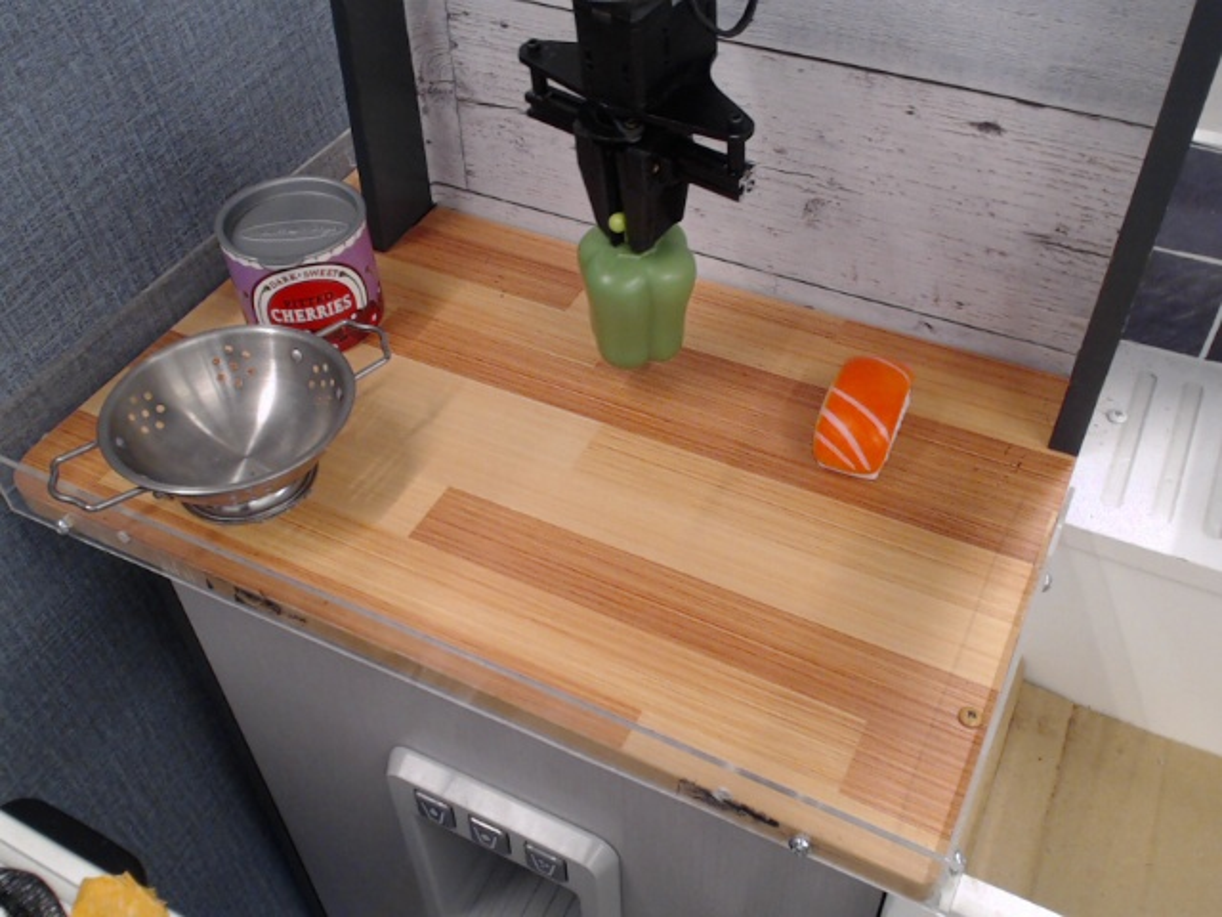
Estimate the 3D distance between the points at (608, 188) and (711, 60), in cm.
6.0
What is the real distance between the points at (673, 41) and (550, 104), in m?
0.064
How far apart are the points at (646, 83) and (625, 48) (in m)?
0.015
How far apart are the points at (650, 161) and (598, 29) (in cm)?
4.8
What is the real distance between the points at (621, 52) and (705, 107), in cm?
3.5
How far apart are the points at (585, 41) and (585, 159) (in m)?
0.049
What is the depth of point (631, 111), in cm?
40.6
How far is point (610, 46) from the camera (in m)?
0.391
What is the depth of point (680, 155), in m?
0.415
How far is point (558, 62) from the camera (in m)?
0.429
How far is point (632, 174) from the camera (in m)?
0.423
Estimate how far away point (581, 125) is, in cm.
42.8
